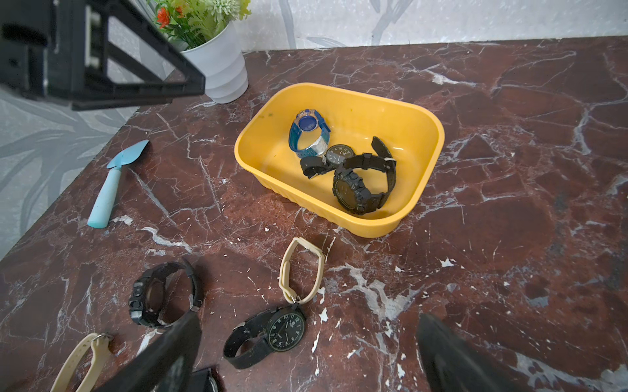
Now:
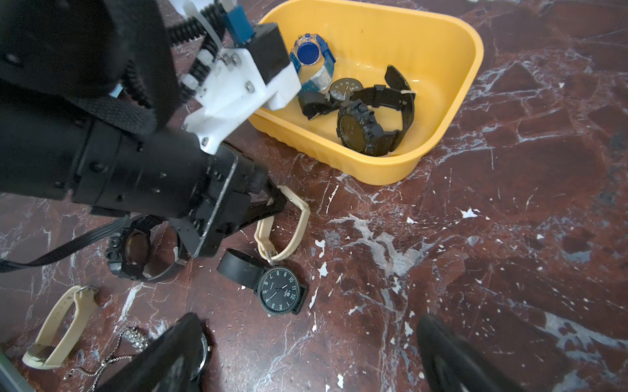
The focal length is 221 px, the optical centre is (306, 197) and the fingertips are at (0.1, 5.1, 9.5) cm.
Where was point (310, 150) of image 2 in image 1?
[310, 206]
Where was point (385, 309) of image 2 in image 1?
[379, 352]
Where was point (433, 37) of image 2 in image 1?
[406, 118]
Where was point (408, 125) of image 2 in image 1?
[392, 186]
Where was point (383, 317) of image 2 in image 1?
[378, 360]
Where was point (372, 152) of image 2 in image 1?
[363, 210]
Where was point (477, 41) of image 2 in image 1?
[439, 126]
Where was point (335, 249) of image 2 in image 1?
[334, 296]
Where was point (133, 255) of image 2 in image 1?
[151, 302]
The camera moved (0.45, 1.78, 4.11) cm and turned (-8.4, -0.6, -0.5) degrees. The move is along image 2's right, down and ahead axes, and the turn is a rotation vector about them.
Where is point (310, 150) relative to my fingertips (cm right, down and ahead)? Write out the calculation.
Same point in image 1: (310, 206)
Lens distortion: small, but non-square pixels can throw off triangulation
Estimated depth ≈ 22.9 cm
Right of the camera ≈ 0.4 cm
Down from the camera ≈ -4.6 cm
From the fingertips = (right, down, depth) − fingertips = (0.4, -4.6, 22.9) − (0.1, 5.1, 9.5) = (0.3, -9.7, 13.4) cm
Is that point where the fingertips would close? no
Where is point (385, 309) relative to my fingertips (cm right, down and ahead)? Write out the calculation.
Same point in image 1: (379, 352)
Lens distortion: small, but non-square pixels can throw off triangulation
Estimated depth ≈ 19.0 cm
Right of the camera ≈ 6.8 cm
Down from the camera ≈ 9.0 cm
From the fingertips = (right, down, depth) − fingertips = (6.8, 9.0, 19.0) − (0.1, 5.1, 9.5) = (6.7, 3.9, 9.5) cm
Is that point where the fingertips would close? no
